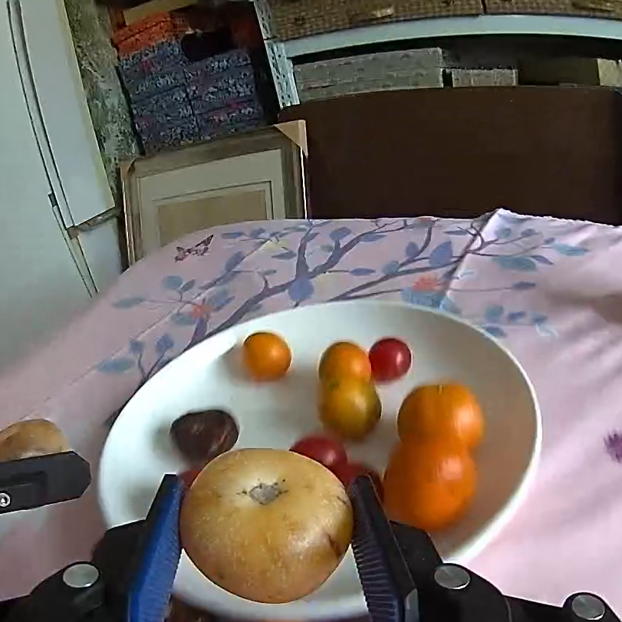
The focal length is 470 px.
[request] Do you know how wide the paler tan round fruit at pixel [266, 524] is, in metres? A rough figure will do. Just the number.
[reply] 0.04
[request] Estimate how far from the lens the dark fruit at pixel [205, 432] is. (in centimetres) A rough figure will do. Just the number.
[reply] 28
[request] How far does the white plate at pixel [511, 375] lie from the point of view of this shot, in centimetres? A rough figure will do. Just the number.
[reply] 25
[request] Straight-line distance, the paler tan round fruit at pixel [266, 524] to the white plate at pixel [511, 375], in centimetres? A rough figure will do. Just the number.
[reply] 21
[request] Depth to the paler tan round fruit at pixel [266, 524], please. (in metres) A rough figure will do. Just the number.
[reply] 0.10
